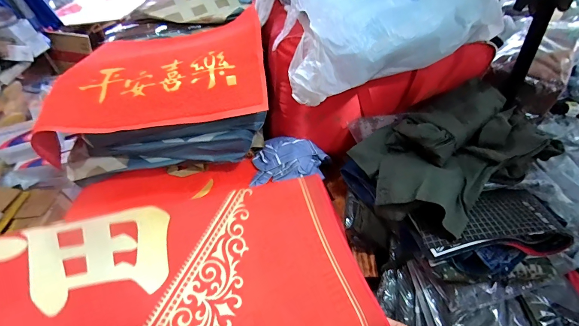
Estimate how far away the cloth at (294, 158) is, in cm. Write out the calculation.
Endpoints: (252, 163), (328, 155)
Physical size ≈ 23.4 cm
Size in the image = sqrt((328 - 252)^2 + (163 - 155)^2) = 76 px
Focal length ≈ 290 px
Depth = focal length * physical size / size in the image = 290 * 23.4 / 76 = 89.3 cm
